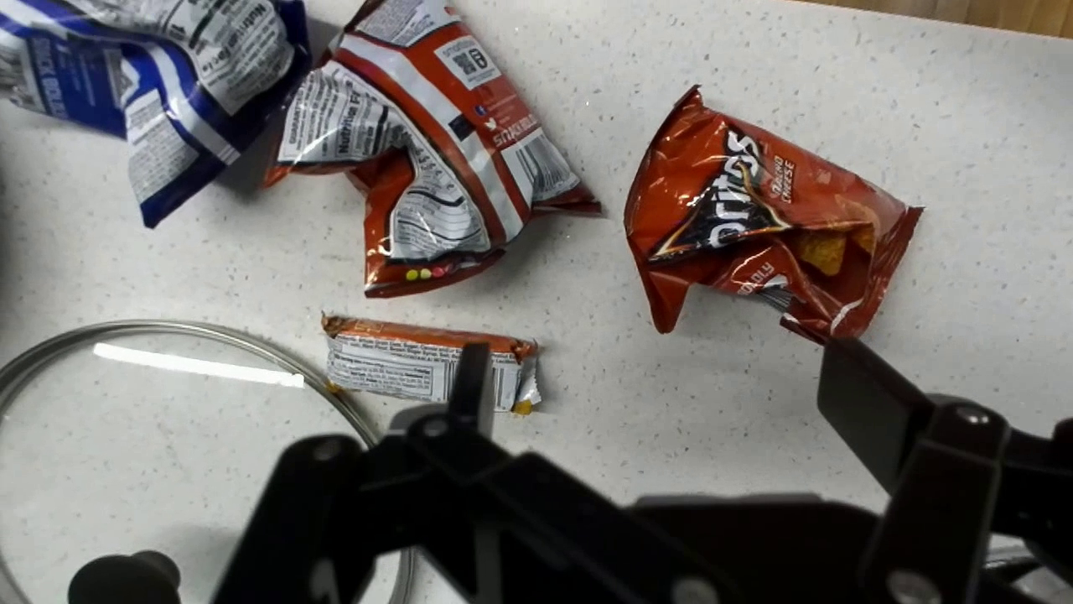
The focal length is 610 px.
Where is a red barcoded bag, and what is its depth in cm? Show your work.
Pixel: (412, 118)
Edge pixels: (329, 56), (490, 263)
Size in pixels = √((490 - 329)² + (263 - 56)²) = 262 px
True size ≈ 11.9 cm
Distance = focal length × true size / size in pixels = 610 × 11.9 / 262 = 27.7 cm
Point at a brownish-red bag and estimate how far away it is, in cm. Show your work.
Pixel: (761, 223)
Edge pixels: (633, 185), (874, 315)
Size in pixels = √((874 - 633)² + (315 - 185)²) = 274 px
True size ≈ 13.7 cm
Distance = focal length × true size / size in pixels = 610 × 13.7 / 274 = 30.5 cm
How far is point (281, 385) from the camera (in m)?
0.361
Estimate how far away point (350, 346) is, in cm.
33.3
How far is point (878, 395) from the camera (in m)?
0.134
